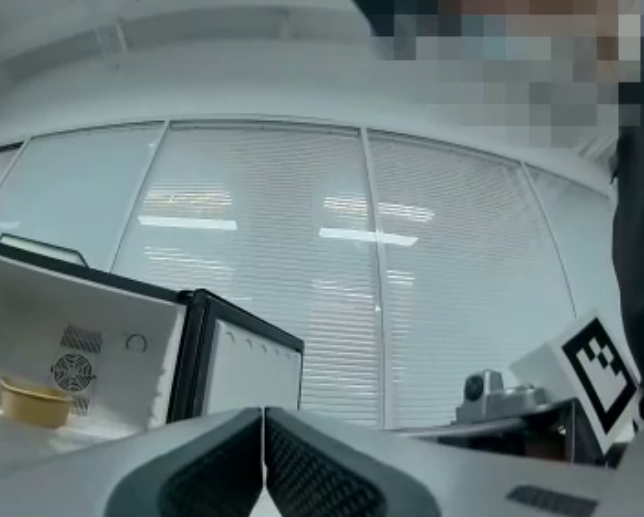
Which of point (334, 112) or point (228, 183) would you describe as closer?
point (228, 183)

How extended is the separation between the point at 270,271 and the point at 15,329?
32.05 inches

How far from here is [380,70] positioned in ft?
6.101

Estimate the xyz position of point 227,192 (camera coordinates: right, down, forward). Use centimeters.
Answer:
(-41.5, -30.1, 116.6)

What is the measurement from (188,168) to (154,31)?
68.60 inches

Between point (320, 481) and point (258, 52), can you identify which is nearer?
point (320, 481)

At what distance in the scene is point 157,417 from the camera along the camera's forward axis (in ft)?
1.113

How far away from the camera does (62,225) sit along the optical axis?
3.096 feet

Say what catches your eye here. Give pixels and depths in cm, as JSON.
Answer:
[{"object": "container", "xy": [33, 399], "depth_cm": 22.7}]

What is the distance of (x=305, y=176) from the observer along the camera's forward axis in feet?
4.179

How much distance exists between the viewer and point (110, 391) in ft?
1.421

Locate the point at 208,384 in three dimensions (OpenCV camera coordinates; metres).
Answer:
(-0.167, 0.195, 0.370)

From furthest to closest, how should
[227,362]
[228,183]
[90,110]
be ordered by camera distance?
[90,110] → [228,183] → [227,362]

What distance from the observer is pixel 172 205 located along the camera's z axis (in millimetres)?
1089

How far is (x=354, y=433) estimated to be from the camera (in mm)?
88

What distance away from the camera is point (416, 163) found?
144.3 centimetres

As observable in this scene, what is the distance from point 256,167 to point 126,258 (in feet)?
2.381

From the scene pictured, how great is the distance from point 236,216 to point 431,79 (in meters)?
1.880
